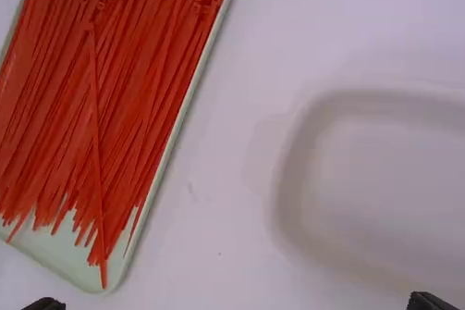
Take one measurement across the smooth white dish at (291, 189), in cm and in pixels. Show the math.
Physical size ≈ 13.9 cm
Edge pixels: (396, 286), (416, 91)
Apparent size = √((416 - 396)² + (286 - 91)²) = 196 px
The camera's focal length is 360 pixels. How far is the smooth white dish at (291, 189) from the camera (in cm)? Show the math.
Distance from the camera = focal length × physical size / apparent size = 360 × 13.9 / 196 = 25.5 cm
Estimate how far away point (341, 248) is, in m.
0.278
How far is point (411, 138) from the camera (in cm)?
27.1
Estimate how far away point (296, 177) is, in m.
0.285
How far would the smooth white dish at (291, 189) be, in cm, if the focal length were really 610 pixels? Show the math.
Distance from the camera = focal length × physical size / apparent size = 610 × 13.9 / 196 = 43.3 cm
